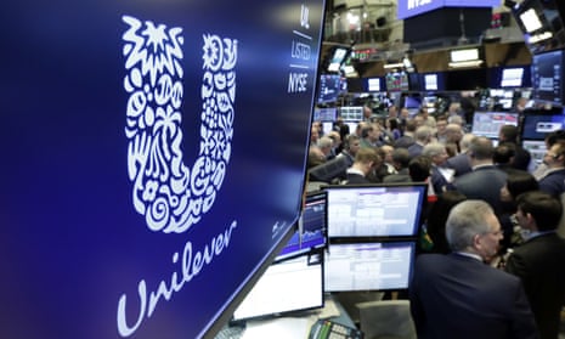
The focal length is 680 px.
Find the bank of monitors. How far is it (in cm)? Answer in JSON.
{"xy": [372, 236], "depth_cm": 349.3}
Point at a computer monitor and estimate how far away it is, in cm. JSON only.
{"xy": [374, 209], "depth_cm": 346.0}
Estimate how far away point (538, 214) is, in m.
3.90
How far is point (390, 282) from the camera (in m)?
3.60
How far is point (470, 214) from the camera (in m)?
3.50
